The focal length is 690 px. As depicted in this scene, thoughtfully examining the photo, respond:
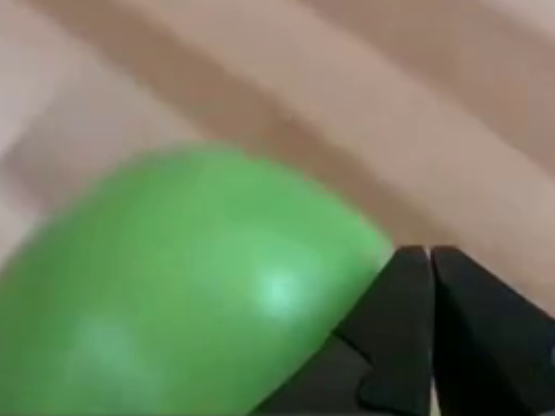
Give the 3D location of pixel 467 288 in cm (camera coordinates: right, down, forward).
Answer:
(2.4, 1.0, 8.6)

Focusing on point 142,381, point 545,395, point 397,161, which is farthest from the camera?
point 397,161

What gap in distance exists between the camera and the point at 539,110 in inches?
6.82

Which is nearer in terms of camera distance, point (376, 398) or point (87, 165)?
point (376, 398)

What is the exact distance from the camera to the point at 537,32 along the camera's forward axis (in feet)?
0.57

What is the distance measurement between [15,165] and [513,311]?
0.14 m

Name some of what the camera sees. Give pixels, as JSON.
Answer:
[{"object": "fruit", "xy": [174, 294]}]

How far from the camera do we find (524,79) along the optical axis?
0.572 ft

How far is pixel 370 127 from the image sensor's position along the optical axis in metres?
0.18

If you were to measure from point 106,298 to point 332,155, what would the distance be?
0.268 feet

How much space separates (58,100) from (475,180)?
0.365 feet

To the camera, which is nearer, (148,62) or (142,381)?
(142,381)

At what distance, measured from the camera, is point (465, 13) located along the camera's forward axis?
0.18 m

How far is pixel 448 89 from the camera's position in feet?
0.58

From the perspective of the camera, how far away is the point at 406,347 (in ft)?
0.23

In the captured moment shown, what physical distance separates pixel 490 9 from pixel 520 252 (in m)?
0.07

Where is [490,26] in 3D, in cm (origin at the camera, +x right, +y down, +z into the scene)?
(5.8, -4.9, 17.7)

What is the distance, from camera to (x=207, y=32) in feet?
0.60
